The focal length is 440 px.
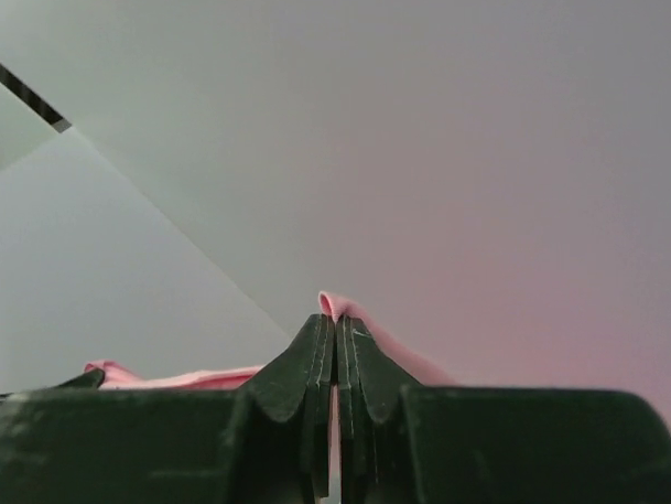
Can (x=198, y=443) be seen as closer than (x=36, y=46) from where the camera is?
Yes

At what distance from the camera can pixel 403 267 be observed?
0.586m

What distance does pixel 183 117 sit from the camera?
2.035 ft

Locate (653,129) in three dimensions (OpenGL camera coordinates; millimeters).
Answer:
(232, 89, -311)

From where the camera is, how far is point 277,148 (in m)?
0.557

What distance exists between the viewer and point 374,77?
1.335ft

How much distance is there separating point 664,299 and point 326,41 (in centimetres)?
40.1

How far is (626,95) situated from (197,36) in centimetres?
43.2

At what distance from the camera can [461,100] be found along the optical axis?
37.7 cm

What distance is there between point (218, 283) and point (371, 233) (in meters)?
0.472

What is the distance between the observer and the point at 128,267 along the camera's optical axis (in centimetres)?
83.4

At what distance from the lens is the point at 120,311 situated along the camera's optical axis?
812 millimetres

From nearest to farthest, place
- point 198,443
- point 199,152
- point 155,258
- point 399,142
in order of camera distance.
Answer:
point 198,443 → point 399,142 → point 199,152 → point 155,258

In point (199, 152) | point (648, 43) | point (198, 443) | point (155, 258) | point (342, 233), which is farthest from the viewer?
point (155, 258)

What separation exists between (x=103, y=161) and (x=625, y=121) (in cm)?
85.7

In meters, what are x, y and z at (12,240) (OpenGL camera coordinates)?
(-0.553, 0.019, -0.738)

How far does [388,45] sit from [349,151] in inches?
5.40

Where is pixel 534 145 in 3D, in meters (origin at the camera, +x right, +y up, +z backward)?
(0.171, 0.092, -0.368)

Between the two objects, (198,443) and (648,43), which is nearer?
(198,443)

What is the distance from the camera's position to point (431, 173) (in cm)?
45.1

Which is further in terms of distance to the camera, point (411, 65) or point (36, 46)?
point (36, 46)

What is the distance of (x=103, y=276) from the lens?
80.7 centimetres

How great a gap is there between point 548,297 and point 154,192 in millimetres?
718
